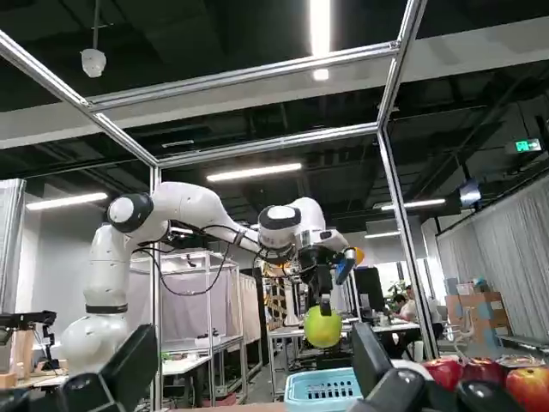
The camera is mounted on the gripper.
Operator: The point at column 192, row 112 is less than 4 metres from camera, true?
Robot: Yes.
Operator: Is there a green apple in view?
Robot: Yes.
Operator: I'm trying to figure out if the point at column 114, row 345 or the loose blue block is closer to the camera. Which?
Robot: There isn't a loose blue block in this view.
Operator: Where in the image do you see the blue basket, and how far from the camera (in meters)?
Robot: column 322, row 388, 0.88 metres
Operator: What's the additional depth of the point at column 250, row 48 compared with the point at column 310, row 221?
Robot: 2.05 metres.
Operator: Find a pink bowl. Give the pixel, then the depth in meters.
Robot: I'd need a view that shows the pink bowl, and this one doesn't.
